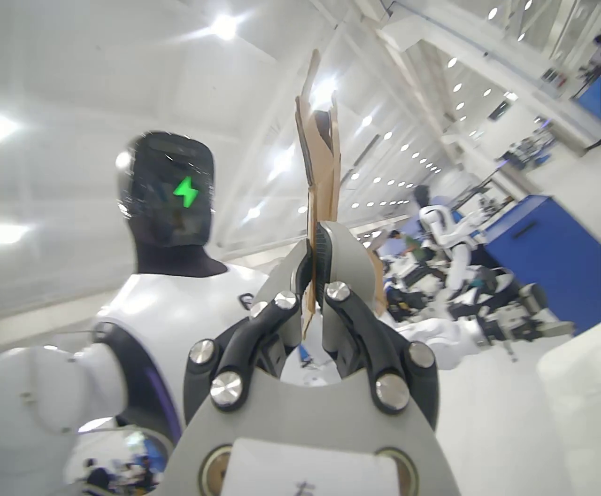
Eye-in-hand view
What's the camera's distance to the spot at (379, 132) in feet?
The spot at (379, 132) lies at roughly 19.8 ft from the camera.
Distance, the spot at (336, 57) to the spot at (389, 374) in feet?
The 3D distance between the spot at (336, 57) and the spot at (389, 374) comes to 17.2 ft.
Give me the range from the camera to the spot at (94, 85). Use feet.
In camera coordinates, the spot at (94, 85) has a depth of 8.6 ft.
Depth reading at the spot at (462, 118) in feet?
The estimated depth of the spot at (462, 118) from the camera is 21.3 ft.
Quick one: depth of the spot at (468, 52) in feet?
The camera sees the spot at (468, 52) at a depth of 12.9 ft.
